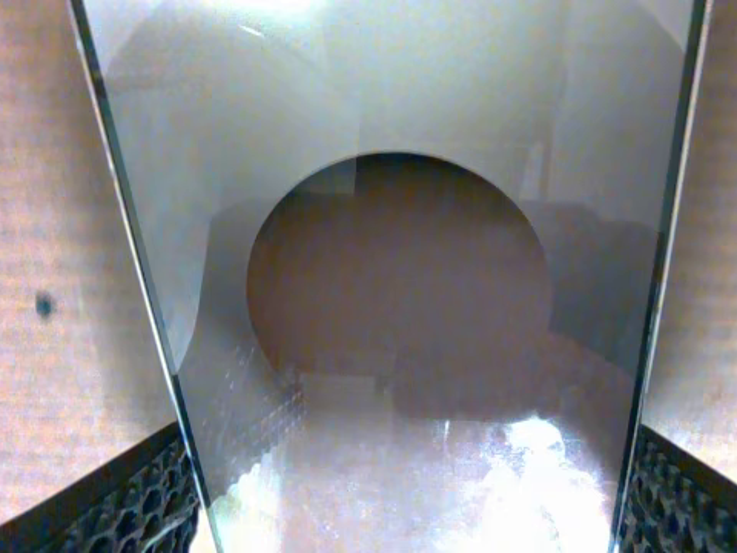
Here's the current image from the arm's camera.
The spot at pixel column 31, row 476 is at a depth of eleven centimetres.
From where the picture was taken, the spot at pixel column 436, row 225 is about seven centimetres away.
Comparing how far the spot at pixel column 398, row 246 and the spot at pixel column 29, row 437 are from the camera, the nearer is the spot at pixel column 398, row 246.
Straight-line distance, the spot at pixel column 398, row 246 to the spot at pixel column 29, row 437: eight centimetres.
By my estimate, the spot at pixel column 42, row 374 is ten centimetres from the camera.
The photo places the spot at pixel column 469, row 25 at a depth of six centimetres.
